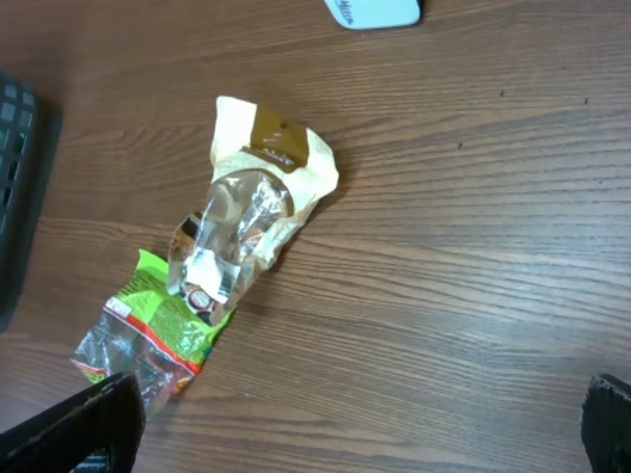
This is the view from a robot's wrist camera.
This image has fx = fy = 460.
Test item: indicate whether the green packet is located left or right of the gripper. Answer: left
What is the remaining forward travel for the fingers to reach the green packet (mm)? Just the number. Answer: 305
